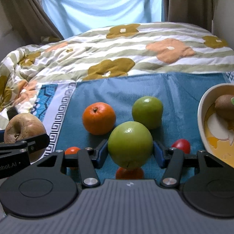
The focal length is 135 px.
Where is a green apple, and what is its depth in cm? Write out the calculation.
Position in the image: (147, 111)
Edge pixels: (131, 110), (162, 114)
Span in pixels = √((162 − 131)² + (114 − 110)²) = 31 px
True span ≈ 4.8 cm
Depth = focal length × true span / span in pixels = 135 × 4.8 / 31 = 20.9 cm
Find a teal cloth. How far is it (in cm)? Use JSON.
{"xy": [173, 93], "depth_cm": 26.5}
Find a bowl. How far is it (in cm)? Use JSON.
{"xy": [202, 115], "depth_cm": 19.7}
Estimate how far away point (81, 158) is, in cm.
8.3
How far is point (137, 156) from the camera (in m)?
0.112
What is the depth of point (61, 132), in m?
0.244
